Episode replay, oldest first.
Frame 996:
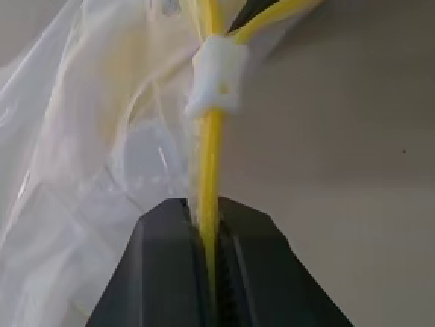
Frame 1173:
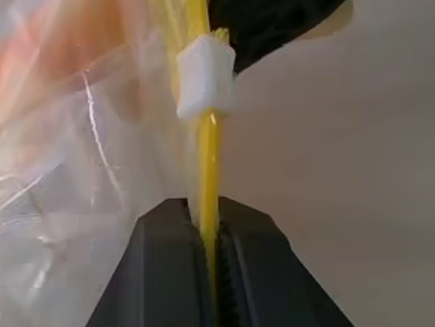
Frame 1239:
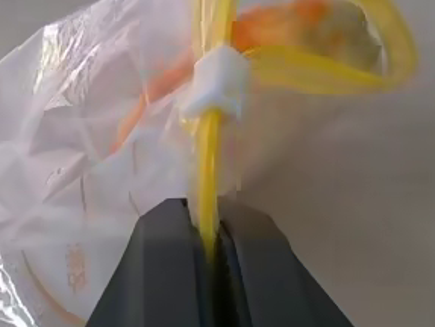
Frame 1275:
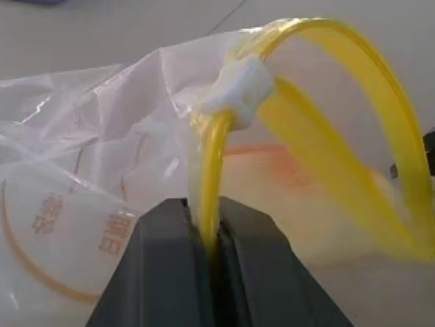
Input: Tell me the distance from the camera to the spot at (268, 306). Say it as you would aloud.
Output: seven centimetres
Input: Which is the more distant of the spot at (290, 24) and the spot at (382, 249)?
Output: the spot at (382, 249)
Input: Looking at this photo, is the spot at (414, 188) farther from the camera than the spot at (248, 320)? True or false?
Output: true
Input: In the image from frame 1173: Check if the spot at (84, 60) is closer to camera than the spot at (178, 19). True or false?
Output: false
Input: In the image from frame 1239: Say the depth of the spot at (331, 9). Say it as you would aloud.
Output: seventeen centimetres
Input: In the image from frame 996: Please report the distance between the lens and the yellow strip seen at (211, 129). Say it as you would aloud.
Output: nine centimetres
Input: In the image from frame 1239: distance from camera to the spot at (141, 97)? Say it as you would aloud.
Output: sixteen centimetres
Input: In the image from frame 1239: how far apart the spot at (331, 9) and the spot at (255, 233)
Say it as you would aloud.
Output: ten centimetres
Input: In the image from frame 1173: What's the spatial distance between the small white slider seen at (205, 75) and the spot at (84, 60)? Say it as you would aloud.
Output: five centimetres
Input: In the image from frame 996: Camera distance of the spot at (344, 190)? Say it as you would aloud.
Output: fifteen centimetres
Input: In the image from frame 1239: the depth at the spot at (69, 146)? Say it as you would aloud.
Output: sixteen centimetres
